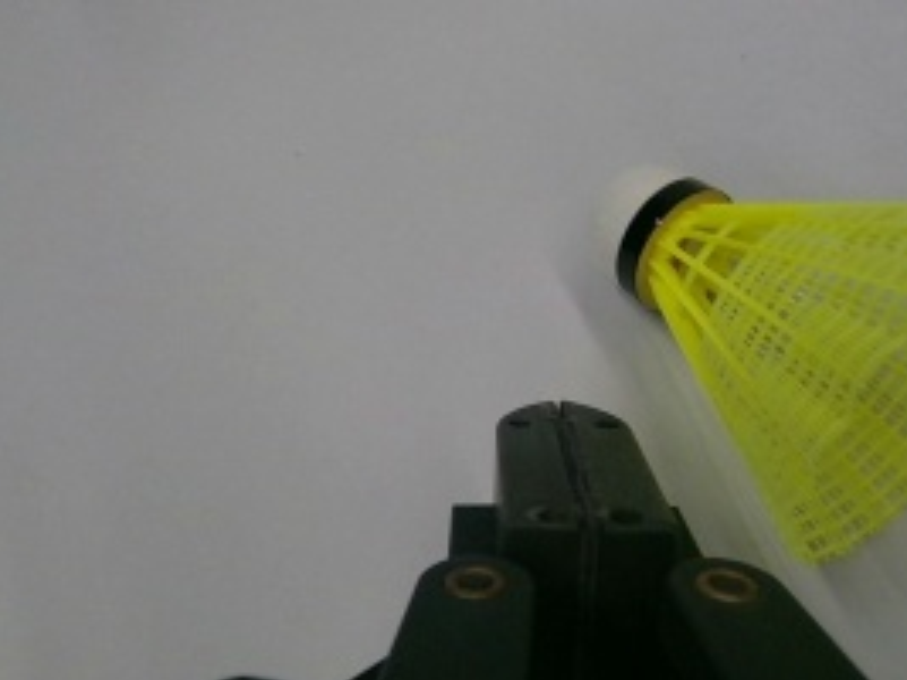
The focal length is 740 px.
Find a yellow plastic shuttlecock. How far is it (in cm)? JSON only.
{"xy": [861, 314], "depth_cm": 9.8}
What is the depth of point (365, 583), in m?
0.15
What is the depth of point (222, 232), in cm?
18.8
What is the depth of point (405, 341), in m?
0.17
